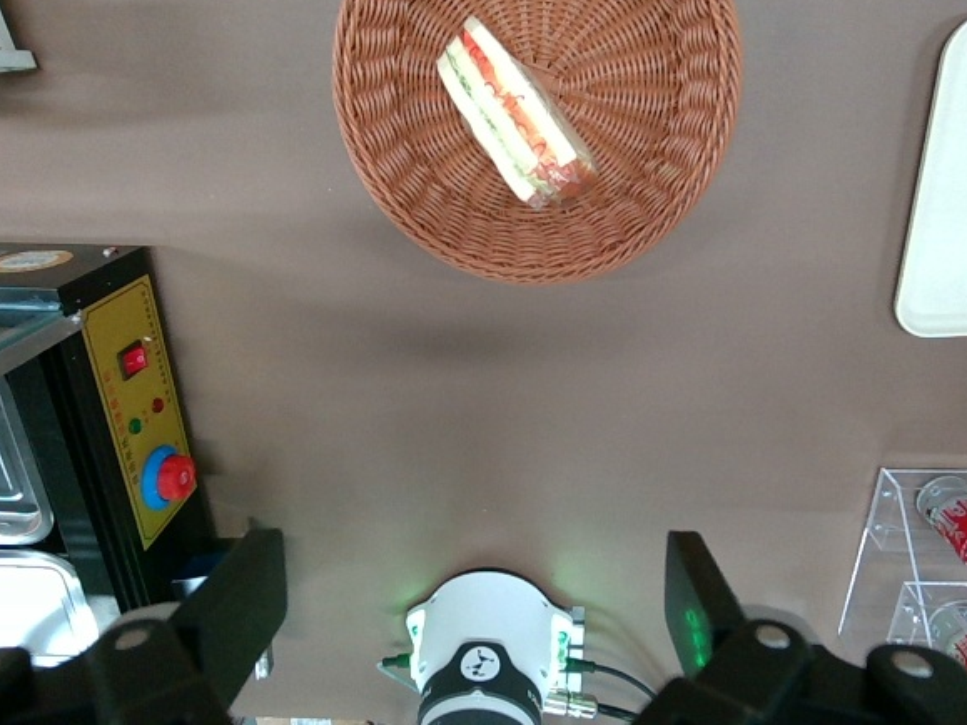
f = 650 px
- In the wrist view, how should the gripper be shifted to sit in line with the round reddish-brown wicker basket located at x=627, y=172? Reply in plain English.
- Move the gripper 94 mm to the right and 120 mm up.
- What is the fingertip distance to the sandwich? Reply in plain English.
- The sandwich is 338 mm away.
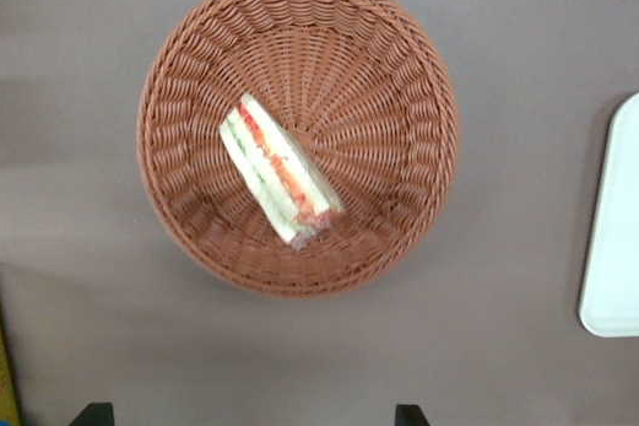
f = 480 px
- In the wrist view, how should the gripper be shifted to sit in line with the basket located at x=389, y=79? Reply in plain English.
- Move the gripper 105 mm to the right and 172 mm up.
